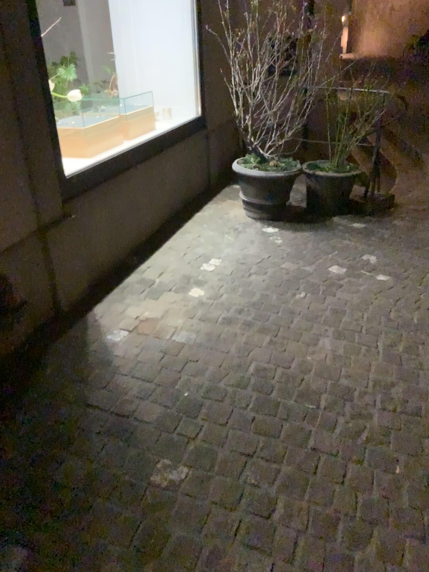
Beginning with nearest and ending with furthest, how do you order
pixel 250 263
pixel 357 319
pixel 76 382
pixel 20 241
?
pixel 76 382 → pixel 20 241 → pixel 357 319 → pixel 250 263

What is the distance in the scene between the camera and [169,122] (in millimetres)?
3910

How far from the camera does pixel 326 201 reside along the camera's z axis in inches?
157

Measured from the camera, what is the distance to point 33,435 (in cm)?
174

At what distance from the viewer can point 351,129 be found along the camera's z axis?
12.8ft

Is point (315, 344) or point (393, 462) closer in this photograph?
point (393, 462)

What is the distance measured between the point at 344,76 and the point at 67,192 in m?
2.54

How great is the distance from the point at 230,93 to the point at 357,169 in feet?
4.04

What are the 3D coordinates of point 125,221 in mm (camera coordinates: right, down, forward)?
(-580, -384, 3125)

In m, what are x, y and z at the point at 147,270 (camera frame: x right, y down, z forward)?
(-0.42, -0.06, 3.00)

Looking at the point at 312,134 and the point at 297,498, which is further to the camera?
the point at 312,134

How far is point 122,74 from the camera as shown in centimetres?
396

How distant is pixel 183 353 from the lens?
223 centimetres

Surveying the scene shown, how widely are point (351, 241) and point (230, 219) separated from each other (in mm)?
971

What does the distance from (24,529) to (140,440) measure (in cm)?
46

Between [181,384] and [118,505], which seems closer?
[118,505]

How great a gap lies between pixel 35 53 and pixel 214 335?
5.03 feet

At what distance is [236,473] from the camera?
1625mm

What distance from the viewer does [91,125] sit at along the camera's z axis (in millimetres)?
3094

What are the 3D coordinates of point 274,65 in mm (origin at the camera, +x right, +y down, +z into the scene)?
(428, -1501, 3328)

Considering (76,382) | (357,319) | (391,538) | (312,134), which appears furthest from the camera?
(312,134)

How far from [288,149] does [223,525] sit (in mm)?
3144

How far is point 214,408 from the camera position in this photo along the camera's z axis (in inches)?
74.8
